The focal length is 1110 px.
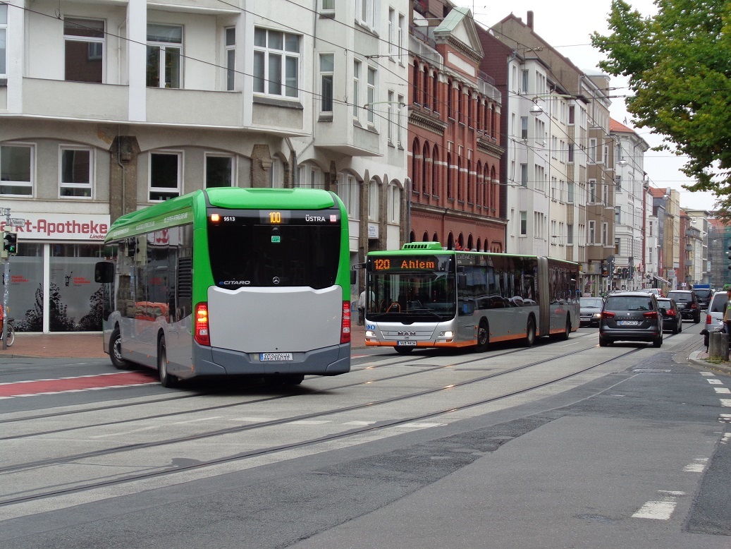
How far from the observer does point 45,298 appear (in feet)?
108

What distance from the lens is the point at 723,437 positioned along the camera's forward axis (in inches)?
472

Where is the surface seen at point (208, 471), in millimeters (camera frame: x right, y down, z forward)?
(-1334, 1666, 9438)

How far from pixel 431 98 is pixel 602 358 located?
95.6 feet

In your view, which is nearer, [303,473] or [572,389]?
[303,473]

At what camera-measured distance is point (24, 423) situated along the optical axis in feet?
42.8

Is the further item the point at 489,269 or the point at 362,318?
the point at 362,318

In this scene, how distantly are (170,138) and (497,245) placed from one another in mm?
39797

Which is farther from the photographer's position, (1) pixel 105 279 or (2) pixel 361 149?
(2) pixel 361 149

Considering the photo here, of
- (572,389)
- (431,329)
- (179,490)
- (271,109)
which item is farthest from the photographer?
(271,109)

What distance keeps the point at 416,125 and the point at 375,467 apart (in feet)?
145

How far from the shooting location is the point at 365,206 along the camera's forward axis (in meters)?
44.7

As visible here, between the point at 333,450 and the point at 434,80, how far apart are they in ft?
153

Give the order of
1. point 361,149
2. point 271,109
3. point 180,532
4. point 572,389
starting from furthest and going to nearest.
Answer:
point 361,149
point 271,109
point 572,389
point 180,532

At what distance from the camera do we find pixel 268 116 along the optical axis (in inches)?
1347

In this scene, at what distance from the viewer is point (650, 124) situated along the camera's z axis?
26.8 metres

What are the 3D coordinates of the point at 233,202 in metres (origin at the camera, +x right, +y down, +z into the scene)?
(-1.93, -1.05, 16.28)

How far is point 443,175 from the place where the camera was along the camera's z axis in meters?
57.8

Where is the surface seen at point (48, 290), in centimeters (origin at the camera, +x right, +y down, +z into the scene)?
(-941, 47, 3300)

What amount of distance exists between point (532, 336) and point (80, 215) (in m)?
14.3

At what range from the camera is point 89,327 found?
33.7 meters

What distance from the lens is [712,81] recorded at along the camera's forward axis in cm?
2408

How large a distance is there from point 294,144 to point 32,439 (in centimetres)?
2625
